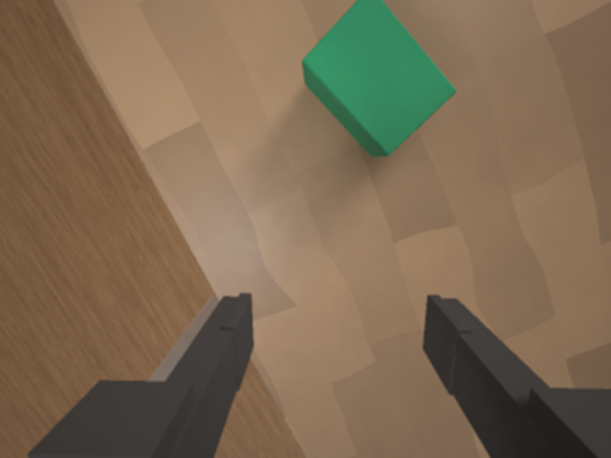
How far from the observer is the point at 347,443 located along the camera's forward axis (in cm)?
33.5

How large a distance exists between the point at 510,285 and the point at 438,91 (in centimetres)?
20.2

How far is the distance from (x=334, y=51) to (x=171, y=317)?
137.1 cm

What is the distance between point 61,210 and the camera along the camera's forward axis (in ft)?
4.021

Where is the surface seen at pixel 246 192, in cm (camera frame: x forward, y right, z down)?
(27.6, -5.3, -3.3)

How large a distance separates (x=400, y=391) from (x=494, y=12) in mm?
351

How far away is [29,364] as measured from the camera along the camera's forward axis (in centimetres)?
139.3

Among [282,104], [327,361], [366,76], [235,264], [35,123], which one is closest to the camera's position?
[366,76]

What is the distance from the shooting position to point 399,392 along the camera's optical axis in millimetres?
319

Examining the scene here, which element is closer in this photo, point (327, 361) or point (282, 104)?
point (282, 104)

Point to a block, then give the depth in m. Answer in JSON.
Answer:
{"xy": [375, 78], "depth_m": 0.192}

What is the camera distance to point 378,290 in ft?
0.963

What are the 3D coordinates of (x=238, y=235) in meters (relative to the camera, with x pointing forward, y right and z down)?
(0.285, -0.063, 0.006)

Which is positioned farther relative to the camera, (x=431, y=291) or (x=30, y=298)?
(x=30, y=298)

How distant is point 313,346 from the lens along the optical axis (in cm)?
30.9

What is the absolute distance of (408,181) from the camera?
27.0 cm

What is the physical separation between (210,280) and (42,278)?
1438 mm

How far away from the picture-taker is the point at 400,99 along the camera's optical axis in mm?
194
